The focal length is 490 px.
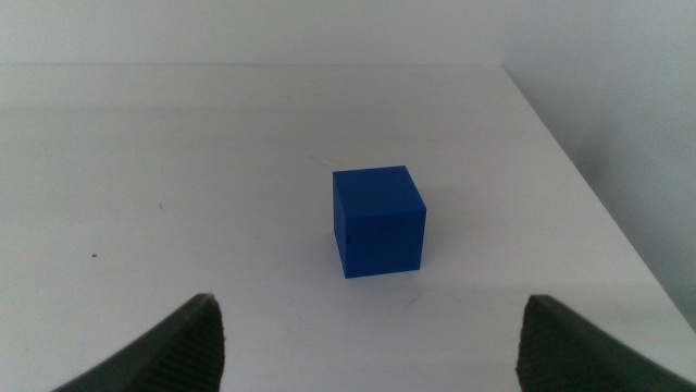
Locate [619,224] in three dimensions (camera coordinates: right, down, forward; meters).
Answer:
(0.327, 0.031, 0.580)

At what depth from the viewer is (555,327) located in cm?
10.0

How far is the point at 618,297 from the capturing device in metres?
0.297

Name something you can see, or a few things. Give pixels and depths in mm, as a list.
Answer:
- blue cube [376,221]: 288 mm

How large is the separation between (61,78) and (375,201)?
48.7cm

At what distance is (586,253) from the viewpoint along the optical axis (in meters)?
0.331

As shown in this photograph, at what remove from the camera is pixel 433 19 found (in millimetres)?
592

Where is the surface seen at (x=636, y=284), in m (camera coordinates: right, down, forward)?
(0.183, 0.053, 0.306)

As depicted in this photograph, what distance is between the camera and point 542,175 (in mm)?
410

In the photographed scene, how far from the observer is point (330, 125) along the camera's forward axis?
490 millimetres

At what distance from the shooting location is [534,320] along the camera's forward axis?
0.109 m

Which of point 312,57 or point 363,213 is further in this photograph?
point 312,57

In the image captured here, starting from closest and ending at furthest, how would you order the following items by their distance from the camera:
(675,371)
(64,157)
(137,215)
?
1. (675,371)
2. (137,215)
3. (64,157)

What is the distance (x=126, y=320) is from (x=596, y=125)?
600mm

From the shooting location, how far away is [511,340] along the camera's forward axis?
0.272m

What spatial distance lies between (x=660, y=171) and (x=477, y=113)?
7.66 inches

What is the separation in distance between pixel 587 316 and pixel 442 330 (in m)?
0.086

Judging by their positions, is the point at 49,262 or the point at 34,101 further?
the point at 34,101
